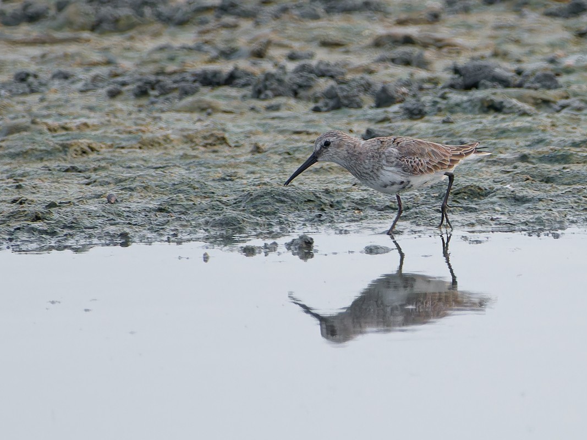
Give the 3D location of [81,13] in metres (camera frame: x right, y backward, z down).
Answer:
(-4.51, -19.58, -4.40)

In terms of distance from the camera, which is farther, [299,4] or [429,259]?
[299,4]

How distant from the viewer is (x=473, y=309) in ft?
19.6

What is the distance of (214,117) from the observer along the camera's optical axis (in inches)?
488

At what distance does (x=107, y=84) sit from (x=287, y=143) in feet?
15.1

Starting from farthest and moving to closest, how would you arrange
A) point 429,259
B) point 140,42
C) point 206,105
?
point 140,42, point 206,105, point 429,259

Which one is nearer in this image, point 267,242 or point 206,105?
point 267,242

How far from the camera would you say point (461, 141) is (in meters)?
10.7

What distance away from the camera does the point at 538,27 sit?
16.9 meters

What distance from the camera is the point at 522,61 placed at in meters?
14.5

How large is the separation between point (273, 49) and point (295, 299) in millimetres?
10659

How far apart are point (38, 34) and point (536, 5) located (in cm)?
1027

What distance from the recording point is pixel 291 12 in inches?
753

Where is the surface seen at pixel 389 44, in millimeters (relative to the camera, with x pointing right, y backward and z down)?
(1696, -16146, -3087)

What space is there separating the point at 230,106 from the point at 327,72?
1.68m

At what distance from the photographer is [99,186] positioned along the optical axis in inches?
382

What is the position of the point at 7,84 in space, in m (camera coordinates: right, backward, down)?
(-4.53, -14.58, -2.14)

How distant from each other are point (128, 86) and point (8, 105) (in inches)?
78.7

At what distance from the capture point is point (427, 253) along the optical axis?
7.55 m

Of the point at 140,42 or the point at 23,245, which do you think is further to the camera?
the point at 140,42

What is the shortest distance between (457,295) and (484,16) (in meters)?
13.5

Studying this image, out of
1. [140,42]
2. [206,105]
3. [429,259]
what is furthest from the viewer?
[140,42]

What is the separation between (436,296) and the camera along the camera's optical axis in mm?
6334
